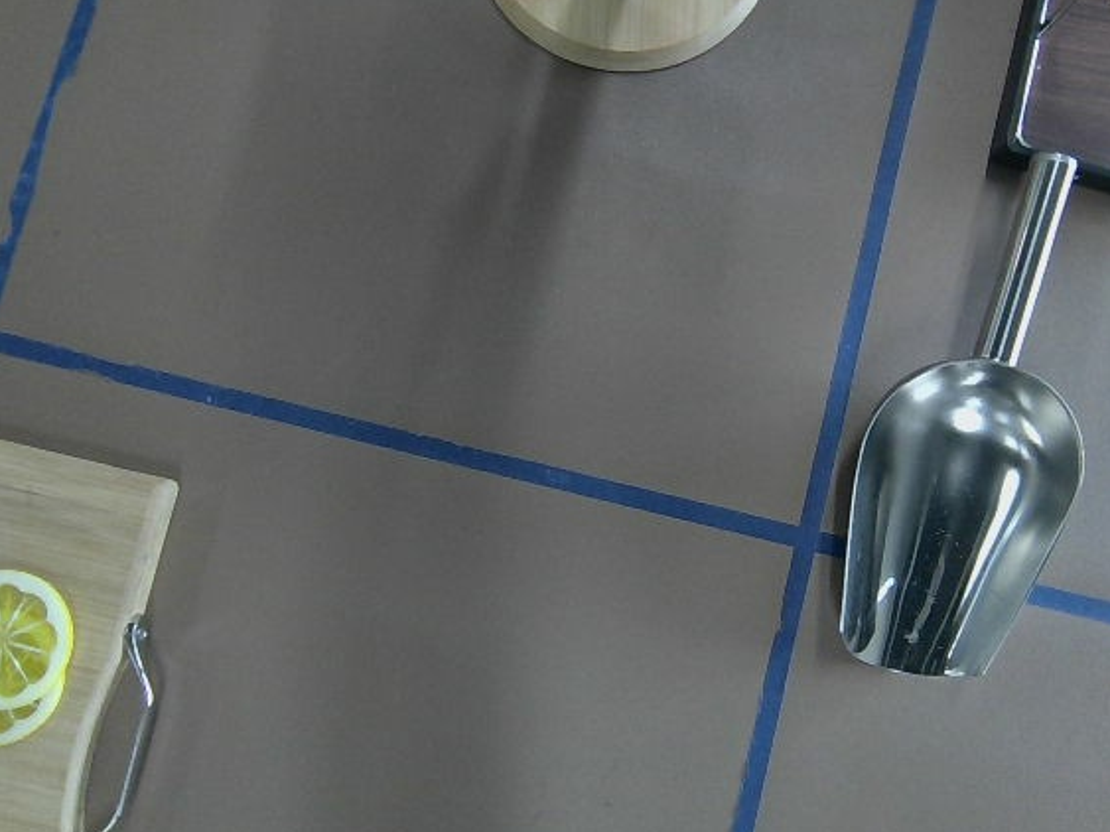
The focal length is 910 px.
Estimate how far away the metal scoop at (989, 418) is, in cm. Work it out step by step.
Physical size: about 8.5 cm
Endpoints: (903, 383), (1082, 456)
Apparent size = sqrt((1082 - 903)^2 + (456 - 383)^2) = 193 px
Distance from the camera = focal length * physical size / apparent size = 910 * 8.5 / 193 = 40.1 cm
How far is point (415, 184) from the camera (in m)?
0.438
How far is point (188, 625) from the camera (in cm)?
41.5
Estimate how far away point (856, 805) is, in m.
0.424
